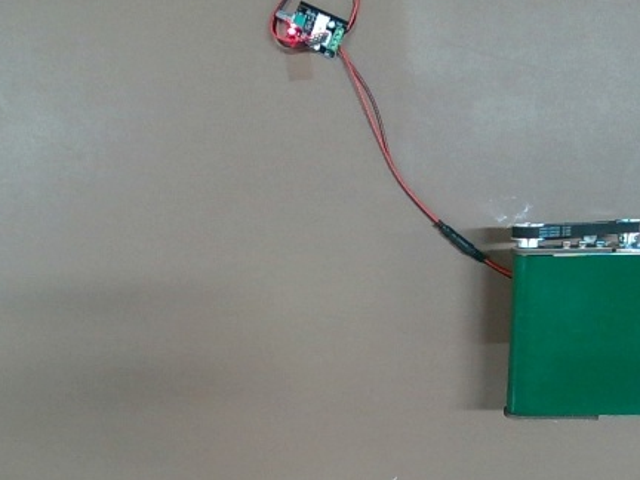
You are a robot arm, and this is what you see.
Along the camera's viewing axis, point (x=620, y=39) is 55.8 centimeters out.
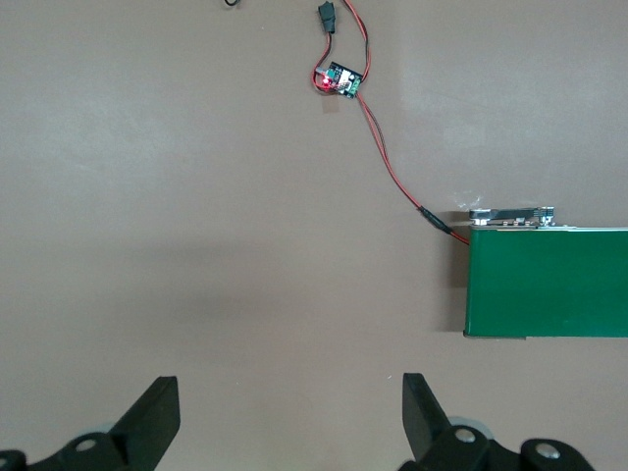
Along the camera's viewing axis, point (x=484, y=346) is 59.7 centimeters out.
